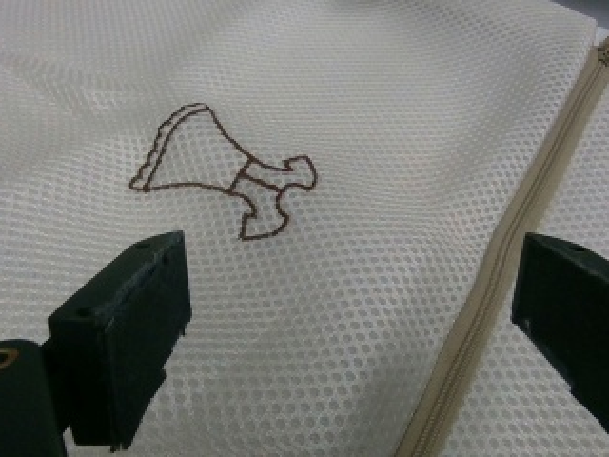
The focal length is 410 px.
1. the surface at (354, 21) vs the surface at (82, 223), which is further away
surface at (354, 21)
2. the surface at (130, 303) vs the surface at (301, 277), which is further away
surface at (301, 277)
3. The surface at (71, 278) is how far from the camera in m?
0.155
4. Compute the depth of the surface at (400, 311) in camera coordinates. [m]
0.154
